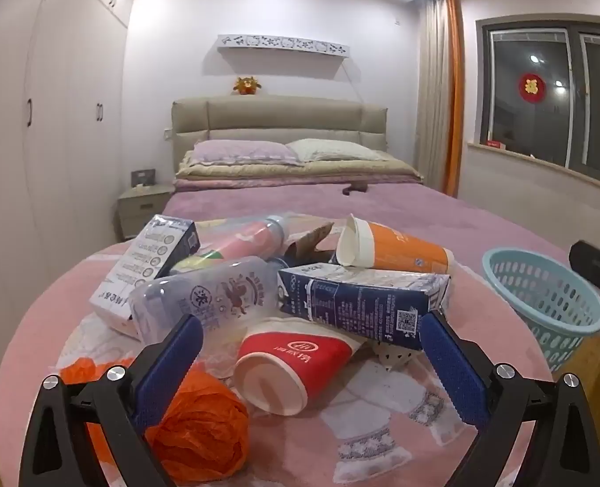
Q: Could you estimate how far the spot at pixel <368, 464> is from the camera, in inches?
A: 4.6 inches
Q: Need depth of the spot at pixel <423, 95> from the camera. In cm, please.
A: 225.2 centimeters
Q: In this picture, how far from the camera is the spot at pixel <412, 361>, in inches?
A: 7.5 inches
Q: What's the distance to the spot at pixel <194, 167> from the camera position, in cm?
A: 146.8 centimeters
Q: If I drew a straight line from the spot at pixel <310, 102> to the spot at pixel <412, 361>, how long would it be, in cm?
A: 226.6 centimeters
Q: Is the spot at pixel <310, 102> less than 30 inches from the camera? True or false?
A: false
